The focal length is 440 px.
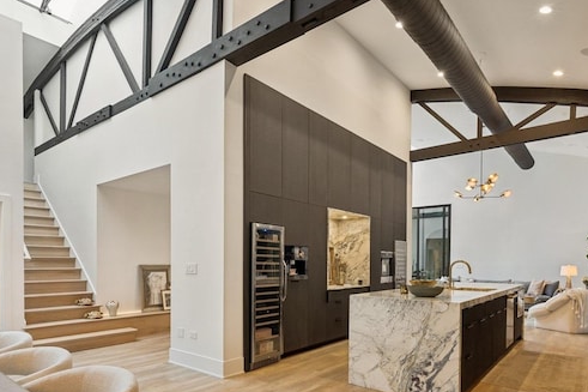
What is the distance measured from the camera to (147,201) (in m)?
7.59

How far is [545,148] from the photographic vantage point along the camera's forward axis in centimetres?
1158

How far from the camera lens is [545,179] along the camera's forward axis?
12.0 meters

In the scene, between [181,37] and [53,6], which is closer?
[181,37]

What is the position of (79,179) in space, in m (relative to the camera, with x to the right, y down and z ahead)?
(-3.67, -0.29, 7.41)

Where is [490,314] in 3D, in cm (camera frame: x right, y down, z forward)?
(216, 132, 502)

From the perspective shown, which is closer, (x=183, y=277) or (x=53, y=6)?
(x=183, y=277)

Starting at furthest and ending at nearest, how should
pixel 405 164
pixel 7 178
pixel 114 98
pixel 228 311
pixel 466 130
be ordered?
pixel 466 130 > pixel 405 164 > pixel 114 98 > pixel 7 178 > pixel 228 311

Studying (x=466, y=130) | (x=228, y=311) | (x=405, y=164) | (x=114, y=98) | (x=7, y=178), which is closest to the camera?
(x=228, y=311)

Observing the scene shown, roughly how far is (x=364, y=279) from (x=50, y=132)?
273 inches

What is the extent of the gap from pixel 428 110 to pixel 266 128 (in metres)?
5.08

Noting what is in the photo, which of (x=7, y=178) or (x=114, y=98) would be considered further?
(x=114, y=98)

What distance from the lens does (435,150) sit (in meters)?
9.25

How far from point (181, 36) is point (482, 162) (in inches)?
397

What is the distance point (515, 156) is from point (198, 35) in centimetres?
839

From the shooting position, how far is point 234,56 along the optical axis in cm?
476

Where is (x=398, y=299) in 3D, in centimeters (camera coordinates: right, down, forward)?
(96, 96, 417)

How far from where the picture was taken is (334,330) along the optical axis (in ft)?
21.2

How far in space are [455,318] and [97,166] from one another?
567 cm

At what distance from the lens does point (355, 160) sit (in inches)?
283

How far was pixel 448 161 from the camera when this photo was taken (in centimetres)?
1361

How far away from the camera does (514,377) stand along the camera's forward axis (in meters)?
4.87

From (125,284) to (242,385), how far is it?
3.66 meters
